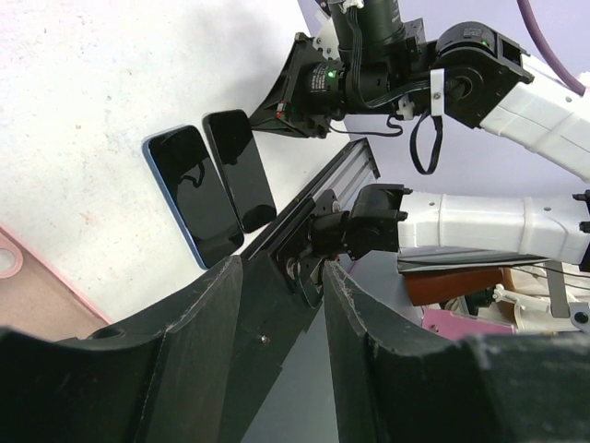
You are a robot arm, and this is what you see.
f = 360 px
In gripper-forward terms, how far away is the phone seen at (177, 156) from the tips? No need to be exact. Answer: 8 inches
lateral offset of the phone seen at (177, 156) from the gripper fingers? No need to be exact. Answer: Left 5 inches
